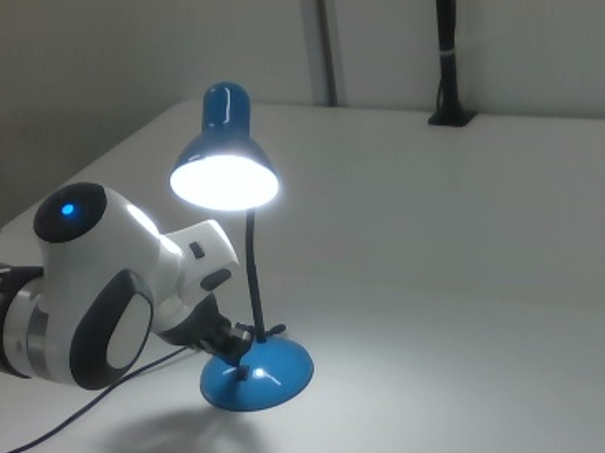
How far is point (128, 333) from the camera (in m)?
0.90
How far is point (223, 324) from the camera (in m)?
1.08
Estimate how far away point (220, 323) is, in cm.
107.0
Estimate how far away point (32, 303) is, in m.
0.89
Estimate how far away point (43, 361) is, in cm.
88.2
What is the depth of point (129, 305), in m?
0.89
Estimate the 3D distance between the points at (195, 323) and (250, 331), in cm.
7.5
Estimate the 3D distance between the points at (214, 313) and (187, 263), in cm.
8.5
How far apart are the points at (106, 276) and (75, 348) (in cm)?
6.9
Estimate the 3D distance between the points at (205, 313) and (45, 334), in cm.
20.6
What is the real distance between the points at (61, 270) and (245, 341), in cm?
26.5
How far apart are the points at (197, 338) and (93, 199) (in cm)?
22.5
